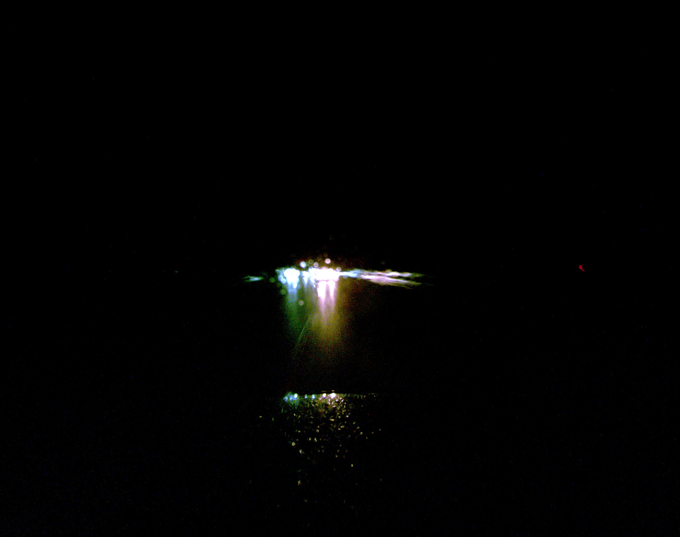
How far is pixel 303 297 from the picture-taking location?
14.3 meters

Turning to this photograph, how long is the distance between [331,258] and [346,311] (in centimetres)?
6162

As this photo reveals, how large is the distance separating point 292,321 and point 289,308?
9.77 feet

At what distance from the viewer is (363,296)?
524 inches

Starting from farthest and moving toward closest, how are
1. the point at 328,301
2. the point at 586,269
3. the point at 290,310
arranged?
the point at 586,269, the point at 328,301, the point at 290,310

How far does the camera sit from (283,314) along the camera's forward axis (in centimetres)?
921

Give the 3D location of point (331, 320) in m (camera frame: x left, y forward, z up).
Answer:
(0.30, 7.80, -1.62)

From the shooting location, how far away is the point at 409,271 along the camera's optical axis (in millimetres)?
25005

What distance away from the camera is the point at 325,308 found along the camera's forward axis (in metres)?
10.2

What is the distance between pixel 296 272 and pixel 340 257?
59.3 ft

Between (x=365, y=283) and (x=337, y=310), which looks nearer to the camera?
(x=337, y=310)

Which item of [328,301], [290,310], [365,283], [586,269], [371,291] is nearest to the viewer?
[290,310]

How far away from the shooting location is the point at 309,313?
30.1 ft

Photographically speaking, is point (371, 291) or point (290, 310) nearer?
point (290, 310)

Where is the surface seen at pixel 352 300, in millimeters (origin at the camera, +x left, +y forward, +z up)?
(-551, 12237, -1487)

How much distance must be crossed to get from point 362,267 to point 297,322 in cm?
3439

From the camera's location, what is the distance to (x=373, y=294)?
14.1 meters

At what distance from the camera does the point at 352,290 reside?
17.3 metres

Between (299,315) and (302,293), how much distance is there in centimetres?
847

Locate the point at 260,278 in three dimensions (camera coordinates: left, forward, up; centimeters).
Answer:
(1221, 3631, -112)

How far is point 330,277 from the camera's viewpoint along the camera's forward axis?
33404 millimetres

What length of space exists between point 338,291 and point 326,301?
502 cm

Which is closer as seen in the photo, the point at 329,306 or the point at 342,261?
the point at 329,306
